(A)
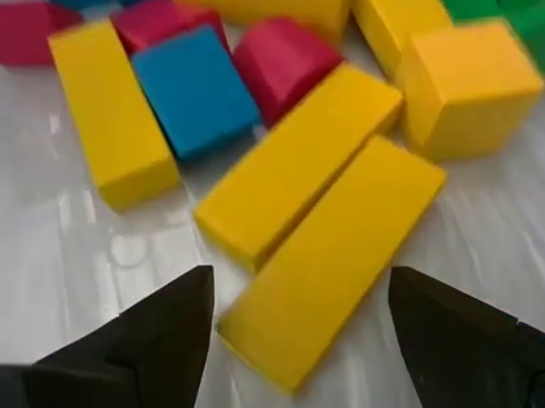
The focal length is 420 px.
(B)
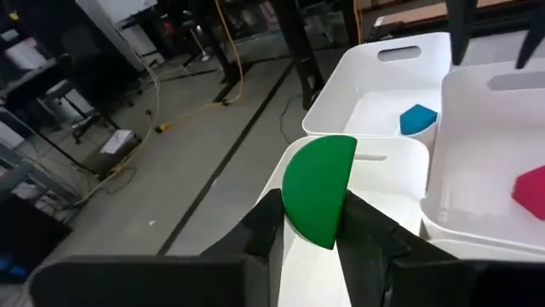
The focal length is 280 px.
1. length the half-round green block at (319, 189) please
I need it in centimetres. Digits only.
3.6
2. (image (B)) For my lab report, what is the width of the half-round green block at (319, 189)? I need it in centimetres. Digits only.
2.1
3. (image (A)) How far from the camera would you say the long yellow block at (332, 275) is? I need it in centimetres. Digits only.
11.0
